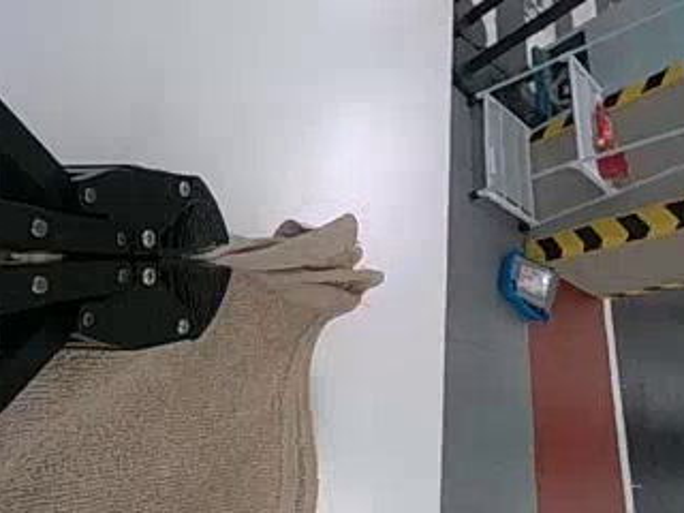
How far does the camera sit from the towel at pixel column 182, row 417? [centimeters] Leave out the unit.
26.8
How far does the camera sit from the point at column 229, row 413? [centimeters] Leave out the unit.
28.5
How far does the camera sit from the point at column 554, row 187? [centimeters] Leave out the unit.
209.9
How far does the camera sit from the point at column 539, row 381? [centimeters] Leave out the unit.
197.5
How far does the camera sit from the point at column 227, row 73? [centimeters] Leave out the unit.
36.5
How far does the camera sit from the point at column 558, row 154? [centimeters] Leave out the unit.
213.9
